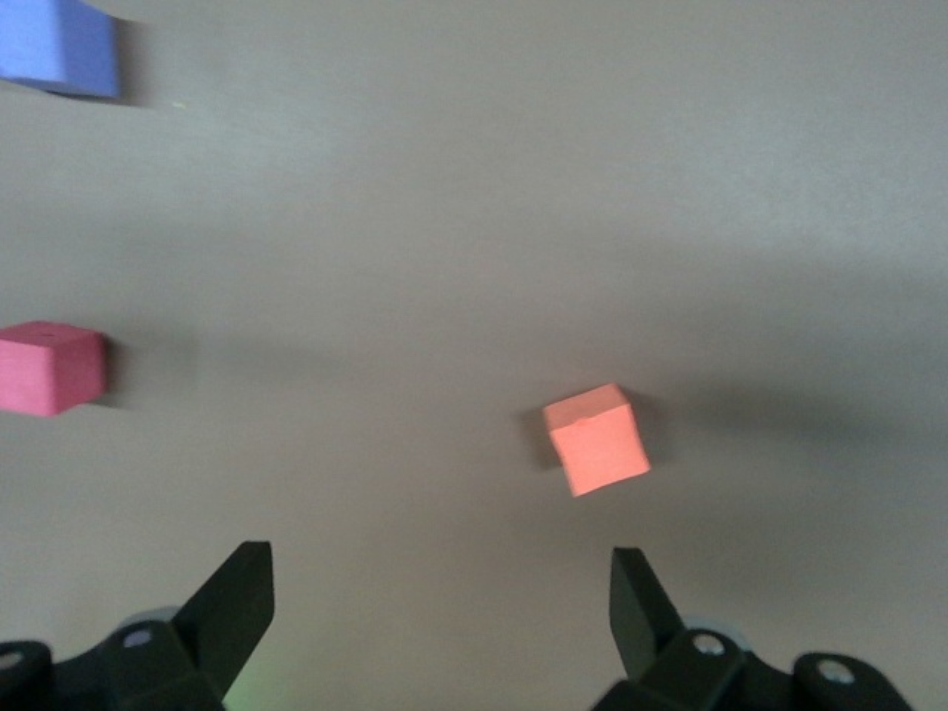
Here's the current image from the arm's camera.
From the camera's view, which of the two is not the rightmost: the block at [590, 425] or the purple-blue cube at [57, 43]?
The purple-blue cube.
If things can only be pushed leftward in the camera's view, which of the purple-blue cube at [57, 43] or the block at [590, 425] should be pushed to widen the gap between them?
The purple-blue cube.
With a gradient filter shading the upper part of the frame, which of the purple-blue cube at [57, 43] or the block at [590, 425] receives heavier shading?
The purple-blue cube.
